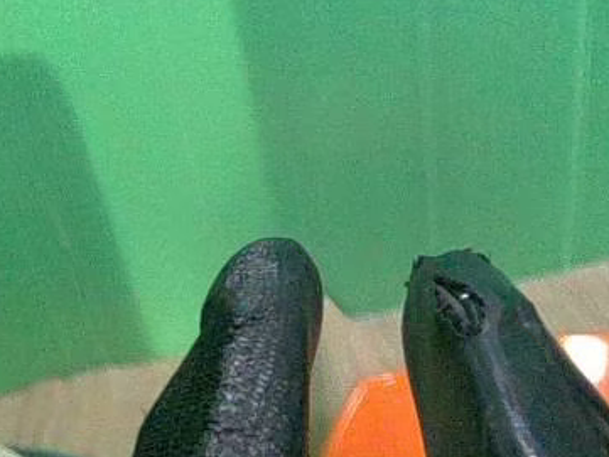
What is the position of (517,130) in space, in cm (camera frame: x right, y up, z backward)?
(11.3, 5.2, -36.2)

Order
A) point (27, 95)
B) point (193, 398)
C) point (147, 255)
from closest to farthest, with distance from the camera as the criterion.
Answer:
point (193, 398), point (27, 95), point (147, 255)

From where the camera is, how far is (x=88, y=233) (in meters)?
0.349

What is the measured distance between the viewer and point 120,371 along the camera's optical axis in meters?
0.387

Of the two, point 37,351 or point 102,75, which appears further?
point 37,351

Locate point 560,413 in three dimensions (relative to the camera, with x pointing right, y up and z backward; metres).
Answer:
(0.024, -0.017, -0.063)

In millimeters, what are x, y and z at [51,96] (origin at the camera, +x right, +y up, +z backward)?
(-116, 61, -315)

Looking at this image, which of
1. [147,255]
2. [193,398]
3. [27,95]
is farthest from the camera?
[147,255]

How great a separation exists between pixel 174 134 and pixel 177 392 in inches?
10.86

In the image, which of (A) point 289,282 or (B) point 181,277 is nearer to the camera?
(A) point 289,282

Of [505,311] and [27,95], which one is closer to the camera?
[505,311]

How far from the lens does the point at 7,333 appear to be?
1.213 ft

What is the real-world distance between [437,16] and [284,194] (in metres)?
0.116

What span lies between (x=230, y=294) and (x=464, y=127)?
0.297 m

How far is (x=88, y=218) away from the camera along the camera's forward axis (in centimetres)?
34.5

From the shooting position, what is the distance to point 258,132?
33.7 cm

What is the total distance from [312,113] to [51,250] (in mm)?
149

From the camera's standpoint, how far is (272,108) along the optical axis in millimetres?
333

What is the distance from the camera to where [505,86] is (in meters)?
0.349

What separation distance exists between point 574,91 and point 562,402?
1.078 feet

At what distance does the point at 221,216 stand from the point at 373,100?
9.7cm

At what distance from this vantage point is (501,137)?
363 millimetres

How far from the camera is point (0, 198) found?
33.4cm
